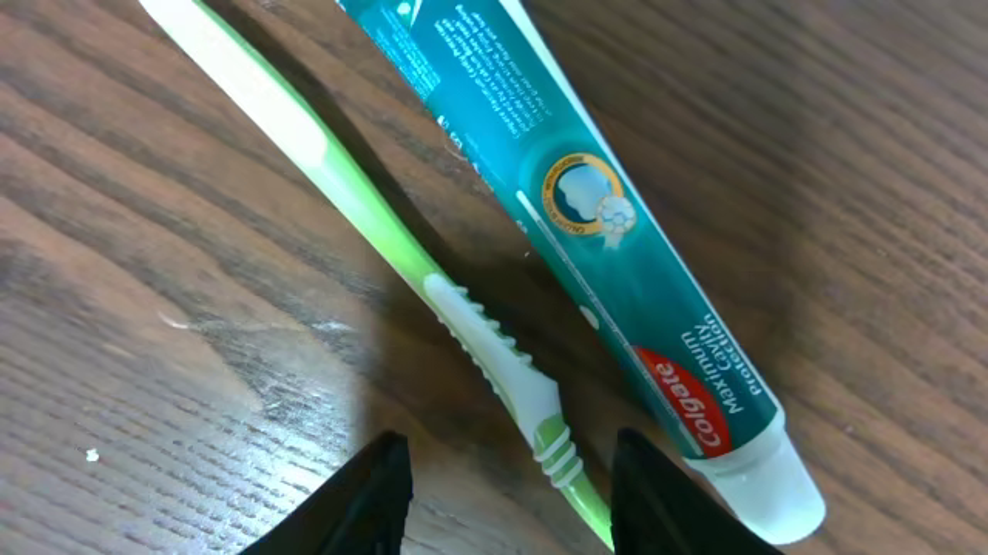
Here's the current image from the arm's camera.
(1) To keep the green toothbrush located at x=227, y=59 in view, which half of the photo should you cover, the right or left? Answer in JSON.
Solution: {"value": "right"}
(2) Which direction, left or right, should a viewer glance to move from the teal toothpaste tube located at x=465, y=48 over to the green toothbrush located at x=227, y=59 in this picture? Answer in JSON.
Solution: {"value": "left"}
